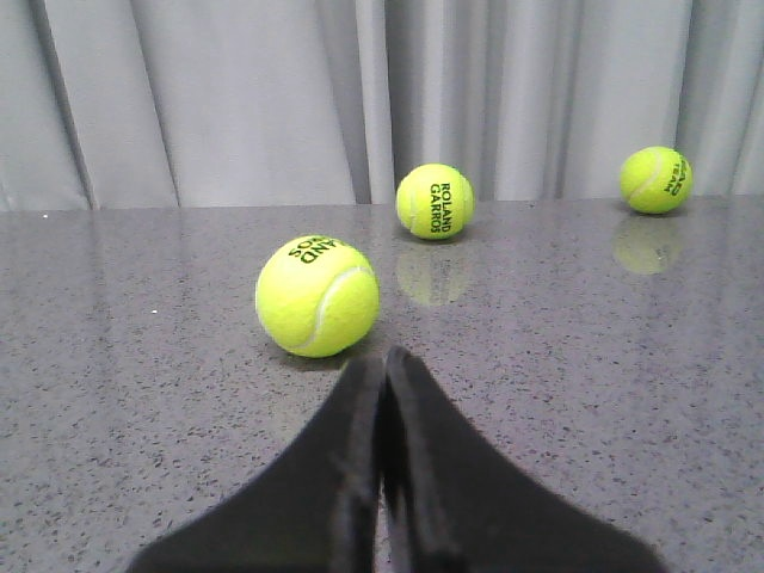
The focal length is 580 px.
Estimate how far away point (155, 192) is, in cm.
66.1
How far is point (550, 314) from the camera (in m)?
0.38
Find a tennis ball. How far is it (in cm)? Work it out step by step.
Location: (316, 291)
Edges: (256, 296), (379, 296)
Span in the image = 379 - 256 = 123 px
Actual span ≈ 6.8 cm
Distance from the camera = focal length * actual span / span in the image = 580 * 6.8 / 123 = 32.1 cm
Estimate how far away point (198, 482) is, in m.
0.24
